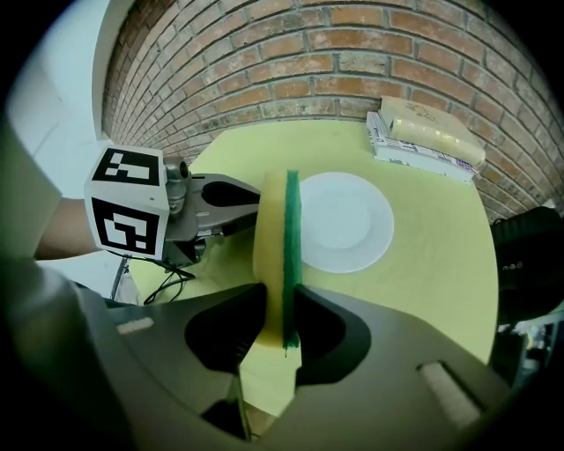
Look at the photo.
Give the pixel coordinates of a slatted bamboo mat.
I can't find the slatted bamboo mat in this picture.
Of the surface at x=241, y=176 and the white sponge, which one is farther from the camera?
I can't answer that: there isn't a white sponge in the photo.
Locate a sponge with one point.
x=277, y=233
